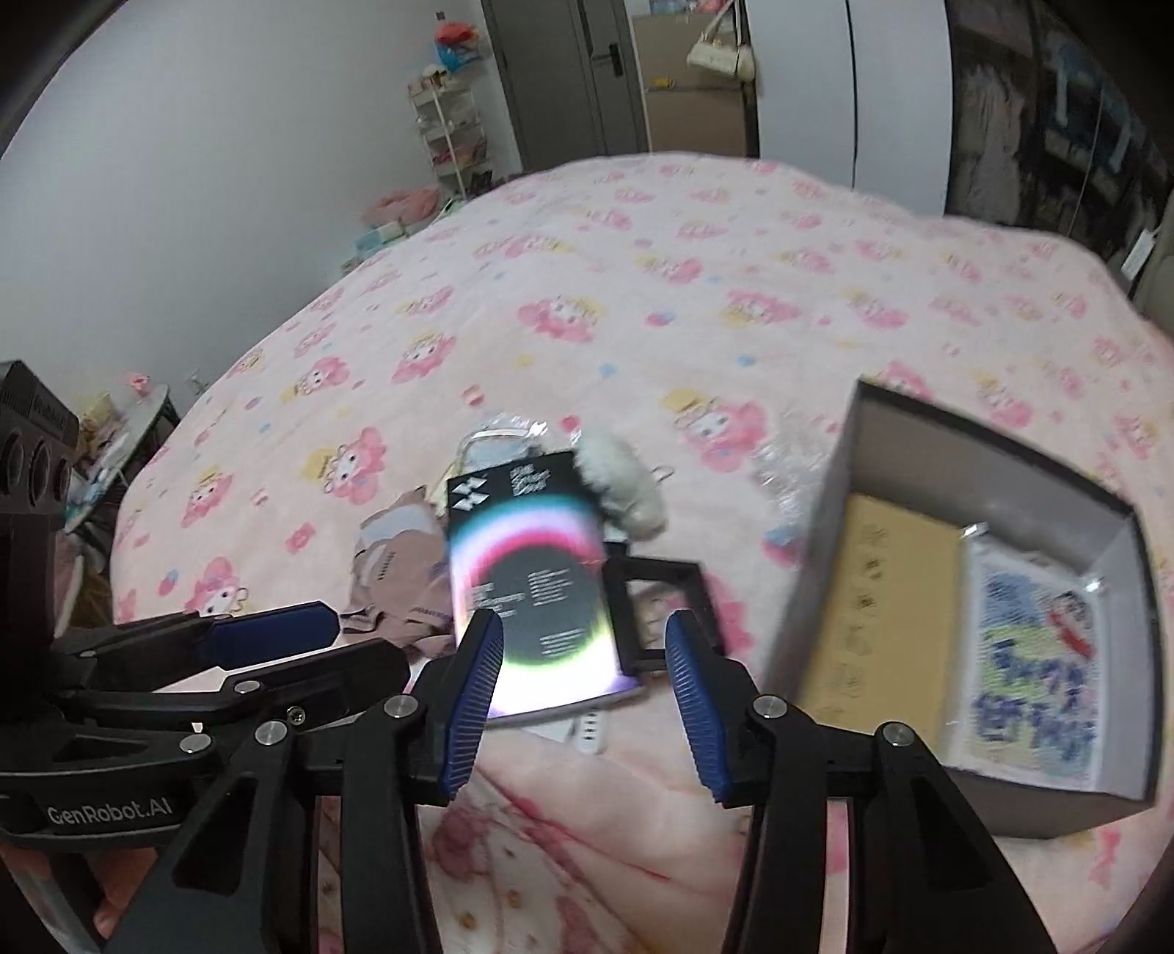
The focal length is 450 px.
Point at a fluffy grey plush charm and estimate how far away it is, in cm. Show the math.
Location: (609, 465)
Opposite edges: (586, 429), (656, 534)
Size in the image = √((656 − 586)² + (534 − 429)²) = 126 px
True size ≈ 9.1 cm
Distance = focal length × true size / size in the image = 450 × 9.1 / 126 = 32.5 cm
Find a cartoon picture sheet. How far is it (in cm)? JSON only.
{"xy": [679, 303], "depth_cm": 49.1}
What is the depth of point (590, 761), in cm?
22.4
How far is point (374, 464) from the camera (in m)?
0.39
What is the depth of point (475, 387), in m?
0.43
